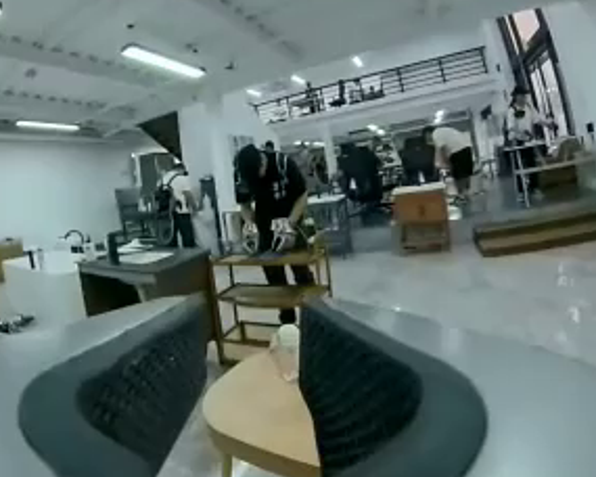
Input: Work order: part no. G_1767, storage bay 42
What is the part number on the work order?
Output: G_1767
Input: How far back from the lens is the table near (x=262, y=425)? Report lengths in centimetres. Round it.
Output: 88
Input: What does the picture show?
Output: A gripper's two dark, textured fingers are in front of a bright, white-walled indoor space where several people stand or work among tables and carts, with a railed upper level behind.
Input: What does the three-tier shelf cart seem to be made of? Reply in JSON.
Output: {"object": "three-tier shelf cart", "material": "wood"}
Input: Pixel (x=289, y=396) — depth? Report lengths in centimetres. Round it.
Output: 101
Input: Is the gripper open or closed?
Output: The gripper is open.
